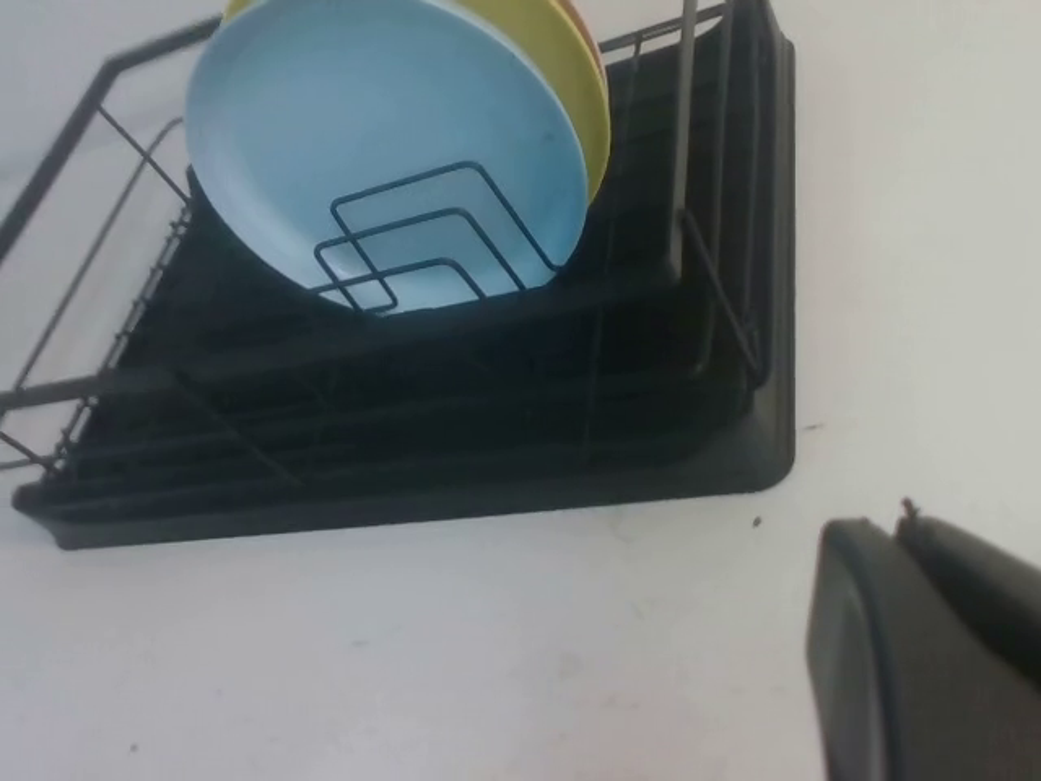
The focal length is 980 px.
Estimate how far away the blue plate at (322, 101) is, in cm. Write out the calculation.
Real size ~ 18.5 cm
Edge pixels: (191, 157), (581, 157)
Size in pixels = 581 - 191 = 390 px
Distance from the camera = focal length * real size / size in pixels = 980 * 18.5 / 390 = 46.5 cm
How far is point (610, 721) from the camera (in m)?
0.368
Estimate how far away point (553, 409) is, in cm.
42.7
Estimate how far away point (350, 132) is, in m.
0.457
